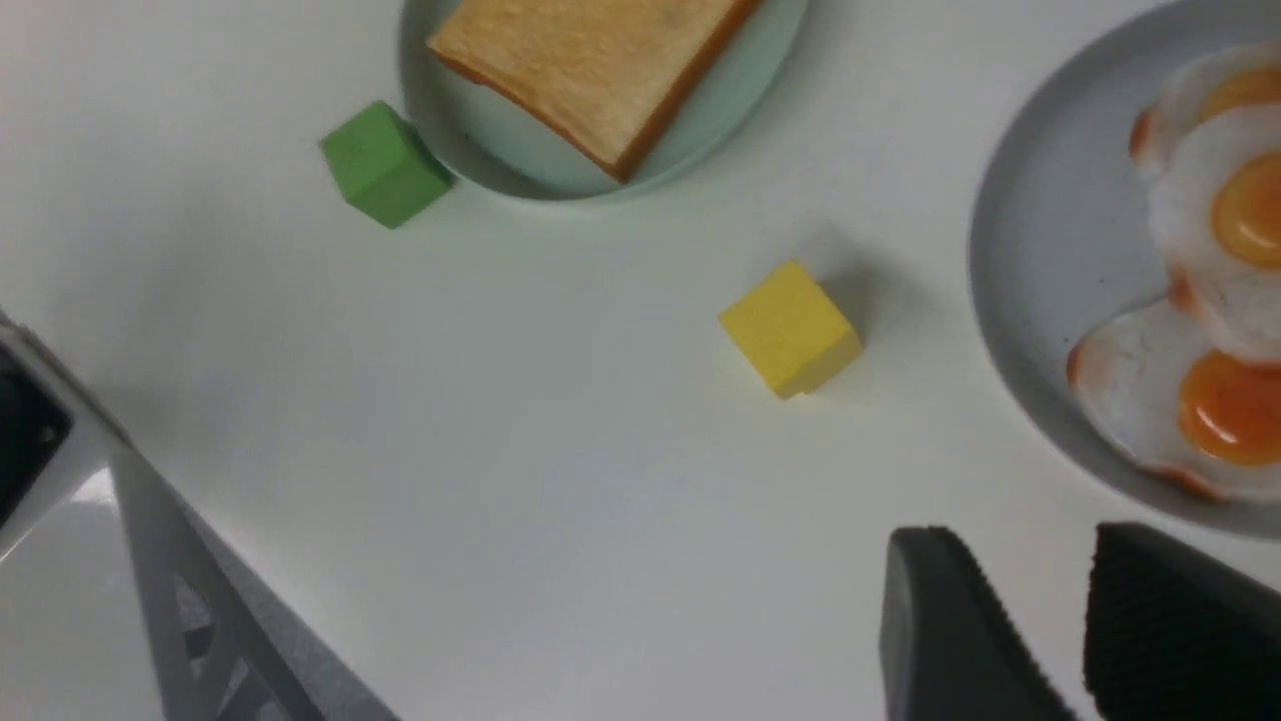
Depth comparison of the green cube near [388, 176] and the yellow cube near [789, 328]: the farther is the green cube.
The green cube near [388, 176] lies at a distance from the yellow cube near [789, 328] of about 19 cm.
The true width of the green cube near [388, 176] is 4 cm.
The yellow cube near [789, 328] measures 3 cm across.
